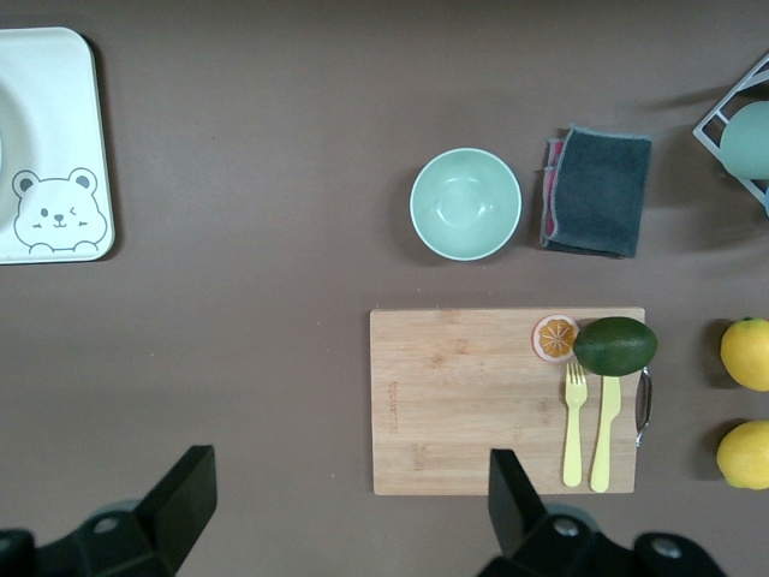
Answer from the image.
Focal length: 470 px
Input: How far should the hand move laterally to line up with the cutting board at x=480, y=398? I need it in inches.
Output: right: 5.1
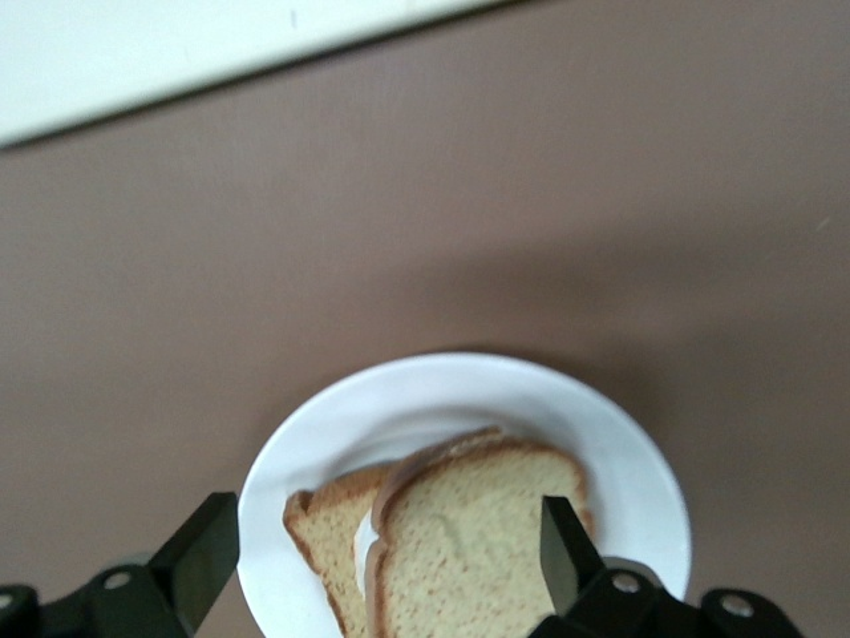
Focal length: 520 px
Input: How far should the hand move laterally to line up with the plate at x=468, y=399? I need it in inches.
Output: right: 1.2
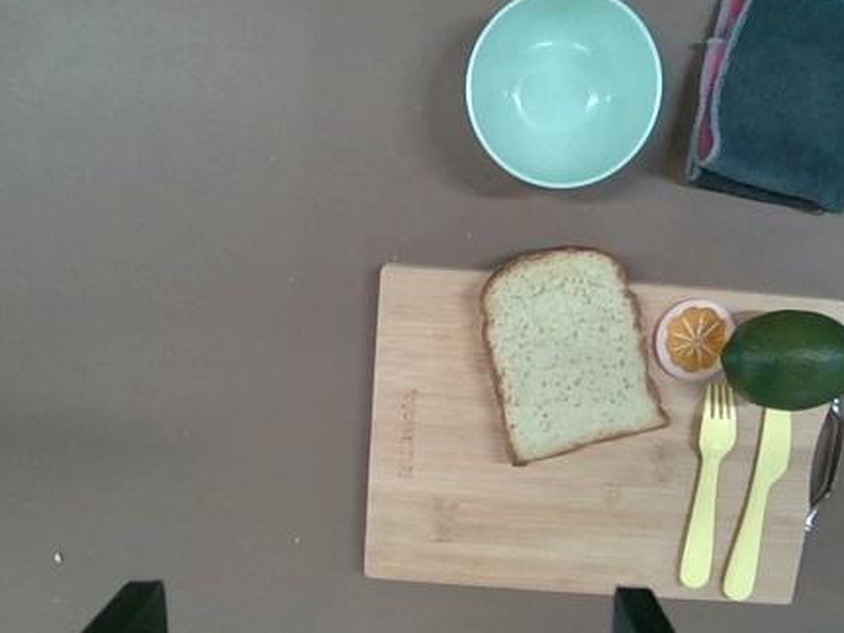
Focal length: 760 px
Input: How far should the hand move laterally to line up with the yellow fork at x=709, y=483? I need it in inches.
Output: right: 8.1
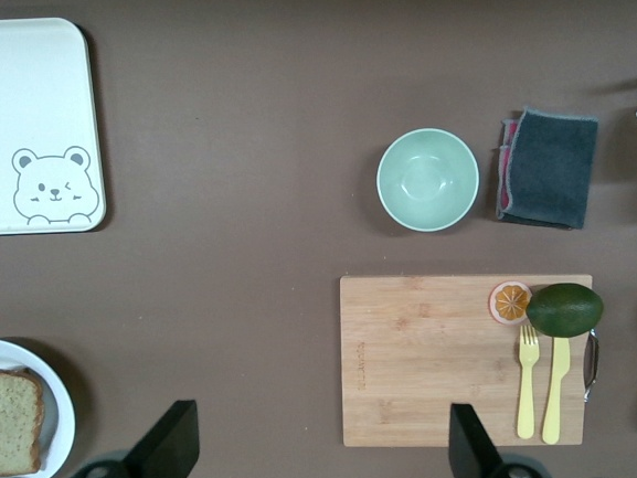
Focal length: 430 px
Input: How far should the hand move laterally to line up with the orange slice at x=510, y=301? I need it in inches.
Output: right: 8.5
